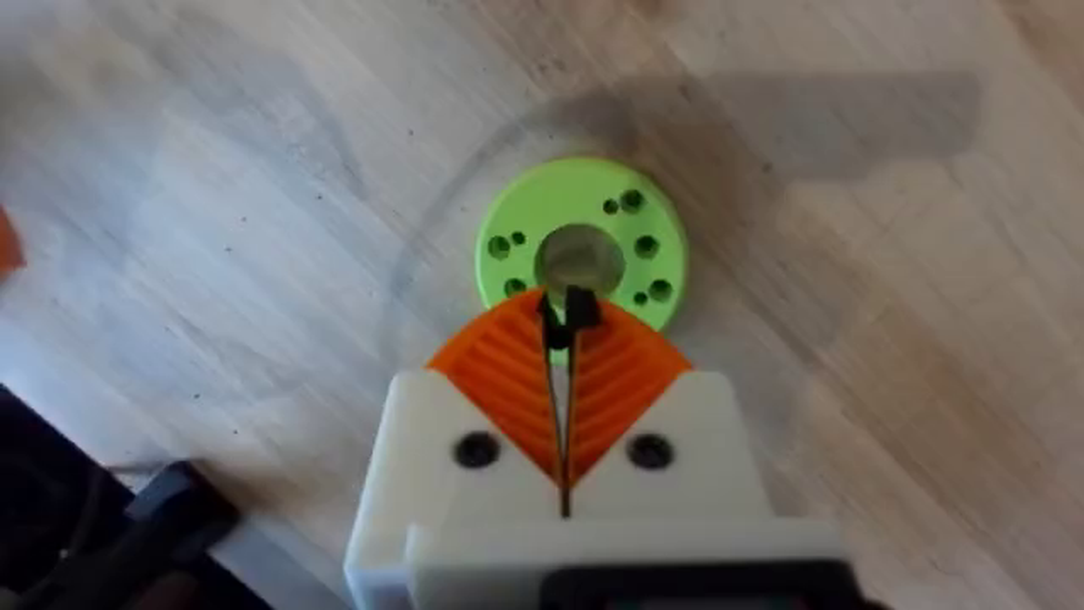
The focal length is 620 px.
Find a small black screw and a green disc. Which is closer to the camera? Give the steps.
Small black screw: pixel (476, 451), depth ≈ 14.1 cm
Green disc: pixel (581, 227), depth ≈ 27.3 cm
Comparison: 14.1 < 27.3
Closer to the camera: small black screw
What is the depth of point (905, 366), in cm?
28.8
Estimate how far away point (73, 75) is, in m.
0.282
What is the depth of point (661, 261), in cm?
26.3
